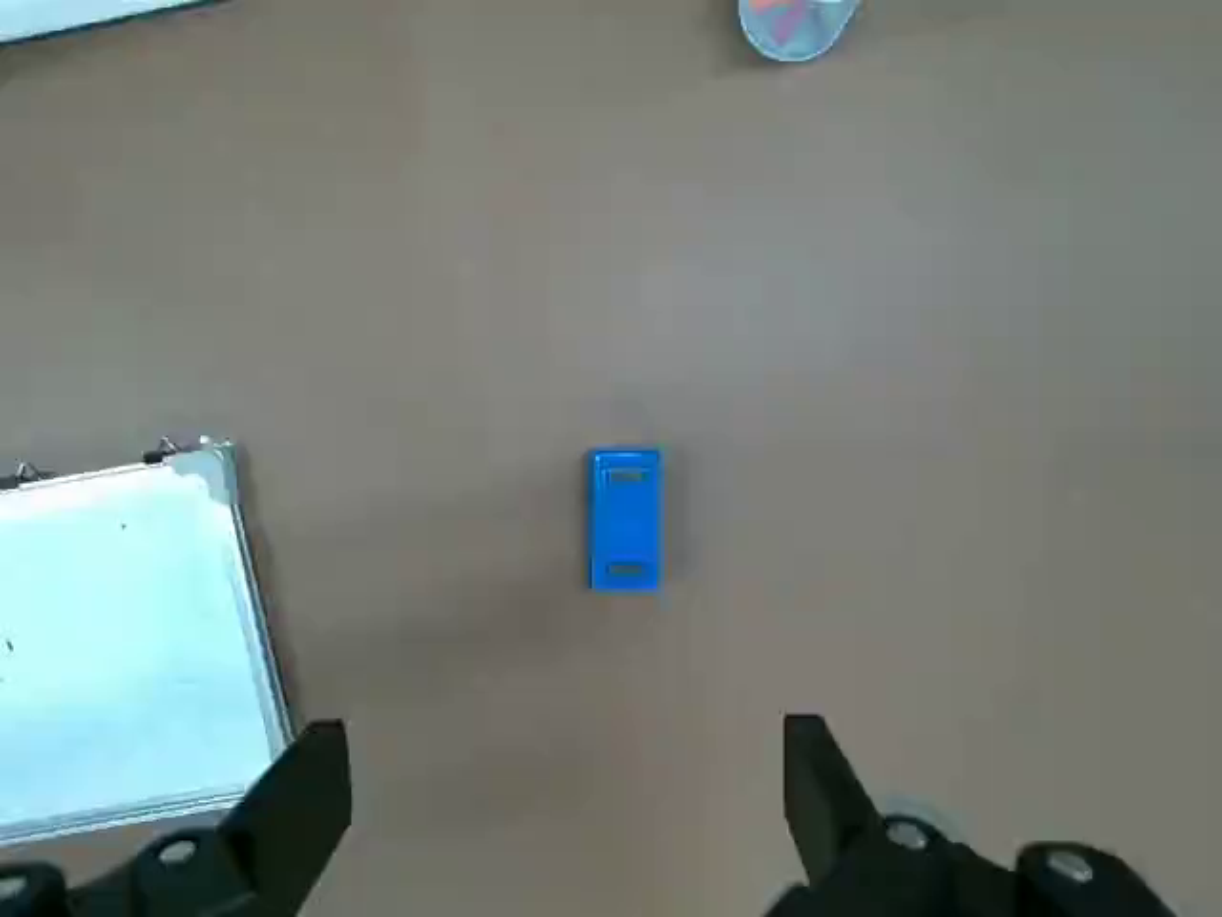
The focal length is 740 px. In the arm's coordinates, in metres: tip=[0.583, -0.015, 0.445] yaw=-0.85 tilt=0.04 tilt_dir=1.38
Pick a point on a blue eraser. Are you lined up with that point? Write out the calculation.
Blue eraser: pixel (625, 476)
Spot straight below the gripper: (617, 490)
Gap right in the picture ≈ 0.006 m
Gap up in the picture ≈ 0.010 m
Picture right, in the arm's axes = (cos(yaw), sin(yaw)) = (cos(-0.85), sin(-0.85)) = (0.660, -0.751)
Picture up, in the arm's axes = (-sin(yaw), cos(yaw)) = (0.751, 0.660)
Move = gap right · picture right + gap up · picture up = 0.006 · (0.660, -0.751) + 0.010 · (0.751, 0.660) = (0.011, 0.002) m
Goal = tip + move = (0.583, -0.015) + (0.011, 0.002) = (0.594, -0.013) m
Distance to move = √(0.011² + 0.002²) = 0.011 m
Lined up (within 0.02 m)? 0.011 < 0.02, so yes
